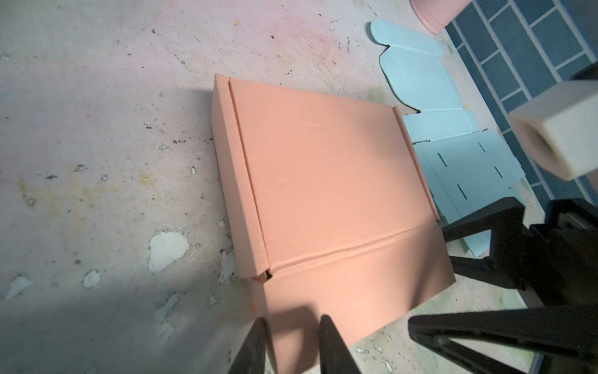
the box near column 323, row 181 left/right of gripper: right
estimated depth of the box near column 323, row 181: 11.6cm
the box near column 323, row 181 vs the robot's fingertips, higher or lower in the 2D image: higher
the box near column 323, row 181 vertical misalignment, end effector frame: 4.6cm up
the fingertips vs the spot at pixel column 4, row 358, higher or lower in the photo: higher
